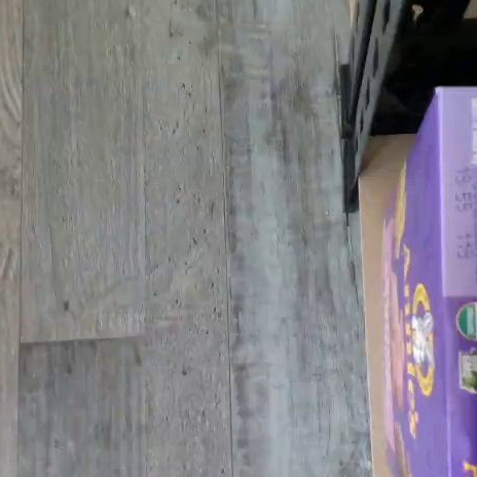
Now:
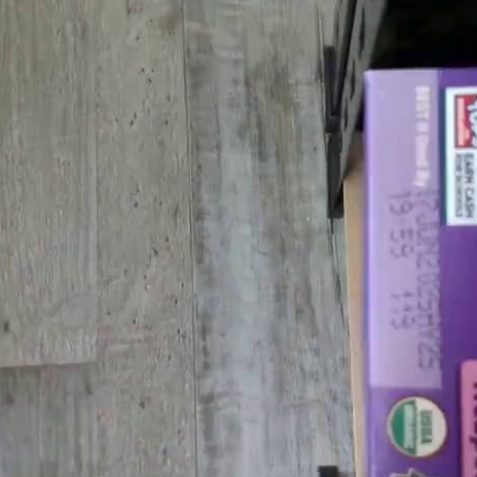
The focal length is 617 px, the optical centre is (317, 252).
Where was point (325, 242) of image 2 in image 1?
[341, 232]
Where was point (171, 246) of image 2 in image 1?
[208, 237]
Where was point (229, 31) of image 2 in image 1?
[258, 51]
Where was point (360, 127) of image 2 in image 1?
[373, 132]
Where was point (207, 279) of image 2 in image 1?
[239, 265]
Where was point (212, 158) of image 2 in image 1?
[243, 161]
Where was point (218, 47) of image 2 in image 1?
[248, 66]
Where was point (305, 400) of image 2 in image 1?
[325, 369]
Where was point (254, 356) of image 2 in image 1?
[280, 331]
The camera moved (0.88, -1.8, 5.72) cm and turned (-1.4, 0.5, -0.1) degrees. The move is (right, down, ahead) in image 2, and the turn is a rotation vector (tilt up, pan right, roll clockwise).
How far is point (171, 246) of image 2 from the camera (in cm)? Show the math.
Same point in image 1: (208, 237)
Lens distortion: small
Without the rotation = (208, 237) rotated by (1.4, -0.5, 0.1) degrees = (202, 222)
Shift in x = 202 − 171 = 31 px
Pixels from centre = 202 − 317 = -115 px
Depth = (focal length × move right − pixels from centre × move ahead) / shift = (617 × 0.88 − (-115) × 5.72) / 31 = (542.96 − (-657.8)) / 31 = 1200.76 / 31 = 38.7 cm
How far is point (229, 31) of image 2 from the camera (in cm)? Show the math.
Same point in image 1: (258, 51)
Lens distortion: small
Without the rotation = (258, 51) rotated by (1.4, -0.5, 0.1) degrees = (252, 34)
Shift in x = 252 − 229 = 23 px
Pixels from centre = 252 − 317 = -65 px
Depth = (focal length × move right − pixels from centre × move ahead) / shift = (617 × 0.88 − (-65) × 5.72) / 23 = (542.96 − (-371.8)) / 23 = 914.76 / 23 = 39.8 cm
